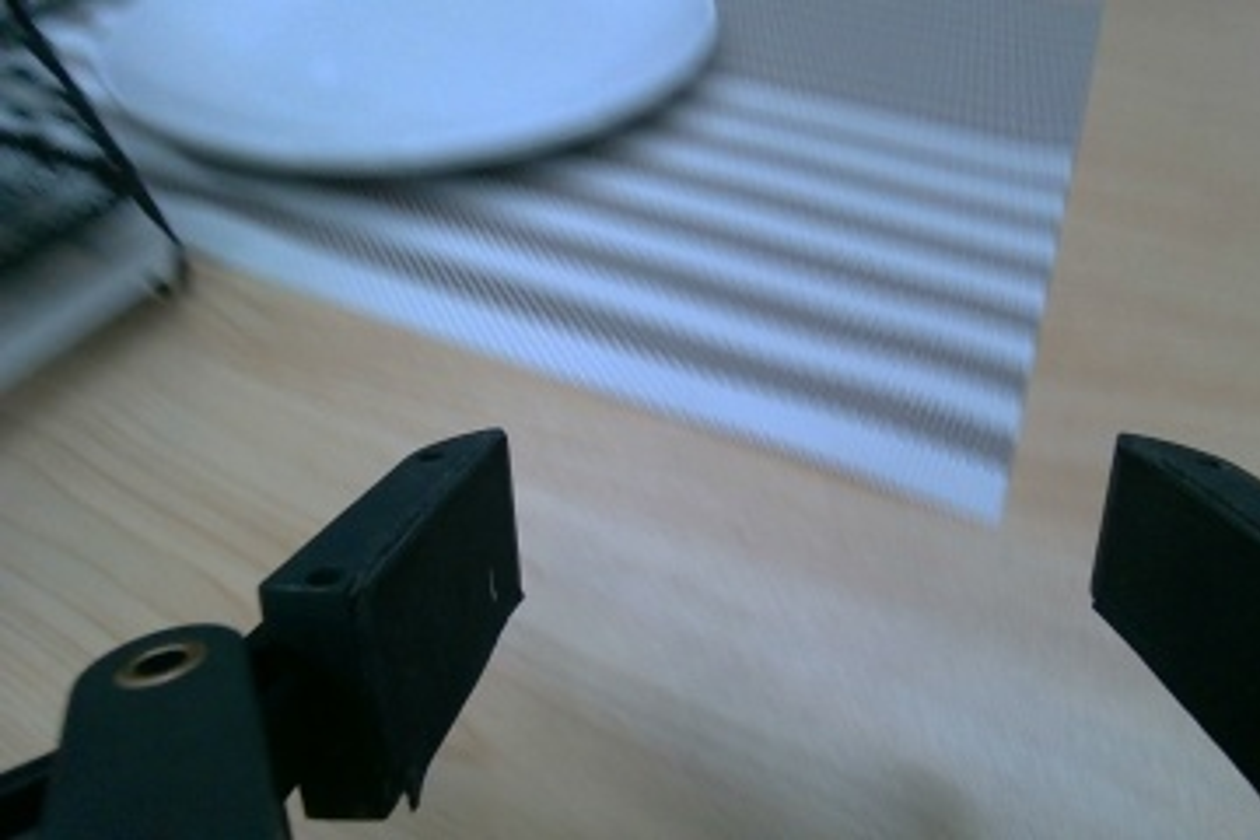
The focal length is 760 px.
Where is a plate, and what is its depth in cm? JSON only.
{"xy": [295, 85], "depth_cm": 25.5}
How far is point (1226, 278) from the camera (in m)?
0.212
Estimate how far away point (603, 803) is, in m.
0.120
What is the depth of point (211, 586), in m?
0.142
